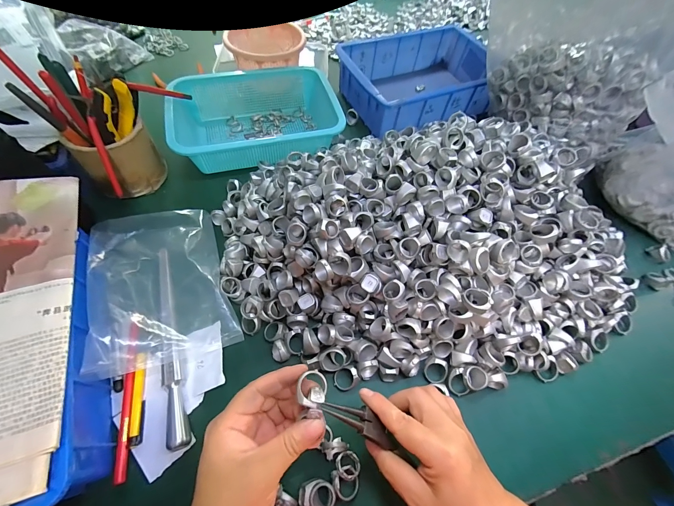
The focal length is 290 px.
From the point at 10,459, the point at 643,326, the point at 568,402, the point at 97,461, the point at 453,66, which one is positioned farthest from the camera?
the point at 453,66

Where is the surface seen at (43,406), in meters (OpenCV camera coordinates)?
(-0.221, 0.115, 0.220)

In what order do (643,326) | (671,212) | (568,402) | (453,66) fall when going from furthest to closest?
(453,66) → (671,212) → (643,326) → (568,402)

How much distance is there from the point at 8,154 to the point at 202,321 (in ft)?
0.870

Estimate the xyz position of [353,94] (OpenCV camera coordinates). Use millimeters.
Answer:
(32, -309, 575)

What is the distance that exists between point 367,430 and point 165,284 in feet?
0.948

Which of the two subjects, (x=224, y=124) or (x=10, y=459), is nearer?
(x=10, y=459)

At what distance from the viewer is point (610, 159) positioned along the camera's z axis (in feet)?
1.627

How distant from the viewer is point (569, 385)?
1.116 feet

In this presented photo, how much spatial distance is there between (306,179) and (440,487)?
0.342 m

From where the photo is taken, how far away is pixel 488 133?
1.309ft

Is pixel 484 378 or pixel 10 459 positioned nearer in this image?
pixel 10 459

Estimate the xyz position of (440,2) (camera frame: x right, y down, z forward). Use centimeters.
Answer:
(28.9, -70.1, 82.6)

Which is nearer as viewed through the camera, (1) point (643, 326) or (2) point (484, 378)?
(2) point (484, 378)

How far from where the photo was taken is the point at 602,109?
0.419 m

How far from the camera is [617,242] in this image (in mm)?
393

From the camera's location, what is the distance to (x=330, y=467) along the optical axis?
291 mm

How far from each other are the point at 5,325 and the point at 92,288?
8.1 centimetres

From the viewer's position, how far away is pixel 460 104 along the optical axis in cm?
56.1

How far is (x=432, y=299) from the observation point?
1.093 feet

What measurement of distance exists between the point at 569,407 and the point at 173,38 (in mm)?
968

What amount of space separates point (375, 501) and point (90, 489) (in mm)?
264

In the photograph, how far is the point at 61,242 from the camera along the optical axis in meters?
0.281
